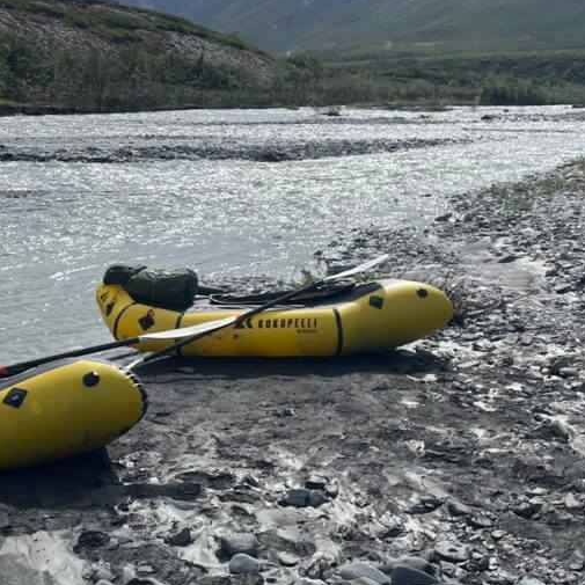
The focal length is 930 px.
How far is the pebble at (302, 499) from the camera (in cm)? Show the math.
Edge pixels: (278, 501), (327, 499)
Real size ≈ 37.7 cm
Size in the image = √((327 − 278)² + (501 − 499)²) = 49 px
Distance = focal length × real size / size in the image = 930 × 37.7 / 49 = 715.5 cm
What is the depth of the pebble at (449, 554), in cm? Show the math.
Edge pixels: (433, 550), (469, 555)
Real size ≈ 25.4 cm
Size in the image = √((469 − 433)² + (555 − 550)²) = 36 px
Distance = focal length × real size / size in the image = 930 × 25.4 / 36 = 656.2 cm
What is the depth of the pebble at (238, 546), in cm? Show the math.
Edge pixels: (218, 546), (258, 541)
Real size ≈ 28.2 cm
Size in the image = √((258 − 218)² + (546 − 541)²) = 40 px
Distance = focal length × real size / size in the image = 930 × 28.2 / 40 = 655.6 cm
